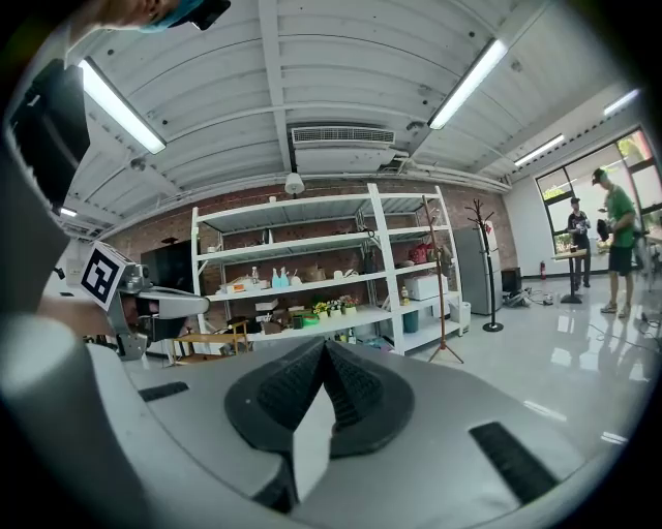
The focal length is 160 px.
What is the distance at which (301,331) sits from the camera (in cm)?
138.8

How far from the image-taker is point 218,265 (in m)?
1.930

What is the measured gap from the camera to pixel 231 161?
5.911ft

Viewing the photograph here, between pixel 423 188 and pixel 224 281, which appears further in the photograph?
pixel 423 188

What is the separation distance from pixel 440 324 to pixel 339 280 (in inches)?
61.90

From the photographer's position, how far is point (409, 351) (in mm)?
1647

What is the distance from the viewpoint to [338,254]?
2.140 meters

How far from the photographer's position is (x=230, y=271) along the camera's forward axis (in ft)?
6.345

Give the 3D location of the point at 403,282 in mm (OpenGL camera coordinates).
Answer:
(1119, -256, -2193)

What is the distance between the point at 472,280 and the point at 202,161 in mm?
4452

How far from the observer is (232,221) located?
1.637 m

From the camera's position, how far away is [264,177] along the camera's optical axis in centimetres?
195.7

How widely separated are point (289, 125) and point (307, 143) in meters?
0.344

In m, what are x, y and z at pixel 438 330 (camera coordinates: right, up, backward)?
(1.379, -0.817, -1.661)

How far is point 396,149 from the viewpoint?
6.763 ft

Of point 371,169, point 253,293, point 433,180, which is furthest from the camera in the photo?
point 433,180

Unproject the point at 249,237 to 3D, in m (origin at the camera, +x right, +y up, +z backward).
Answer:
(-1.077, 0.388, -1.998)

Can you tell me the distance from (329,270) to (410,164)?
79.15 inches

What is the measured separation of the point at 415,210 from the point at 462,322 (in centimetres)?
176.1

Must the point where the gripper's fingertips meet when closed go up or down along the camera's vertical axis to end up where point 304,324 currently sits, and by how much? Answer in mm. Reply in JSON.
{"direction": "down", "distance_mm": 542}

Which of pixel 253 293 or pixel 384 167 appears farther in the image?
pixel 384 167

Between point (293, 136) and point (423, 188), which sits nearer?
point (293, 136)

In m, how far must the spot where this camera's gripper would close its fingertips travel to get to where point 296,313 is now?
1.772

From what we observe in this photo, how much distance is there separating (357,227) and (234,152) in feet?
6.595

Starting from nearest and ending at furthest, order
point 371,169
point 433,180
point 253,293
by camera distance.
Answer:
point 253,293 → point 371,169 → point 433,180

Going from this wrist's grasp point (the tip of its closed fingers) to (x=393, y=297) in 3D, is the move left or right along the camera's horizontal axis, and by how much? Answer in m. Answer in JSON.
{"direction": "right", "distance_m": 0.664}

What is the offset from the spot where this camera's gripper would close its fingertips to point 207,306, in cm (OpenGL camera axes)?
(-18.5, -1.2, -10.2)
